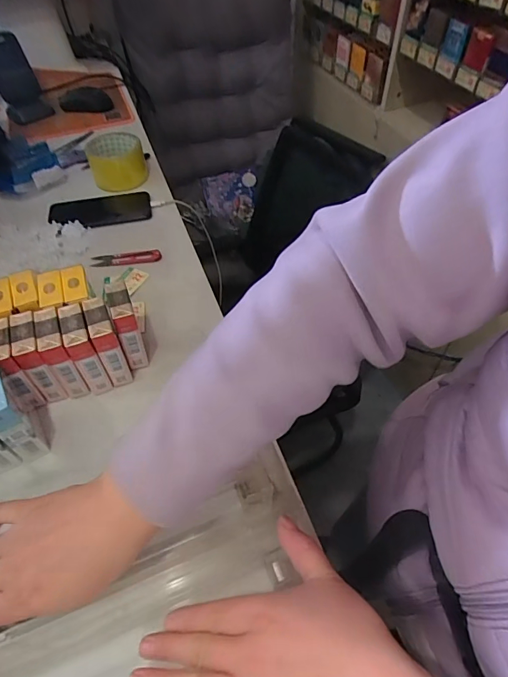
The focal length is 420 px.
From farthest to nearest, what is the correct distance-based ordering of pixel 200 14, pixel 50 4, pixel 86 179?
pixel 200 14 > pixel 50 4 > pixel 86 179

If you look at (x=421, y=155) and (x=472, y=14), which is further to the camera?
(x=472, y=14)

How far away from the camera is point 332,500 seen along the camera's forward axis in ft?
3.809

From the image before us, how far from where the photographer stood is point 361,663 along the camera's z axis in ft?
0.729

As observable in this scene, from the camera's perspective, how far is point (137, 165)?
68.5 cm

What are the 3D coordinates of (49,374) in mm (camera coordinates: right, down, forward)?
(-200, 36, 408)

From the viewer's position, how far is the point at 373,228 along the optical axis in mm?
233

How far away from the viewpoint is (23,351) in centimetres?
37.9

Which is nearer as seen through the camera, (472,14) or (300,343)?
(300,343)

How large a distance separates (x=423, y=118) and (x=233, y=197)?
1.918ft

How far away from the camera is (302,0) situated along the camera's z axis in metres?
1.178

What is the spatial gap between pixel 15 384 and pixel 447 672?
0.428 m

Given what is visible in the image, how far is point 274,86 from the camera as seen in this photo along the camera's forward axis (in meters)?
1.224

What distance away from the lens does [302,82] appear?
1.237 meters

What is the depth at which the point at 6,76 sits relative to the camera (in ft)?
2.656

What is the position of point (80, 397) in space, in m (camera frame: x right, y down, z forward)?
(-0.184, 0.063, 0.444)

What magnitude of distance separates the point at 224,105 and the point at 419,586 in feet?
4.155

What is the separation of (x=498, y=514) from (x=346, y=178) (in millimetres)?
1027

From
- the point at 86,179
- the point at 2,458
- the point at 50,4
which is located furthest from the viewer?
the point at 50,4

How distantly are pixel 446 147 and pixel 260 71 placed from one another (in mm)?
1167

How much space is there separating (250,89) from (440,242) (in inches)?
47.69

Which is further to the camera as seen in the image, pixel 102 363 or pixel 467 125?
pixel 102 363

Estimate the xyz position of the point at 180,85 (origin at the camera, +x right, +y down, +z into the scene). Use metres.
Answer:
(-0.201, -0.694, 1.149)
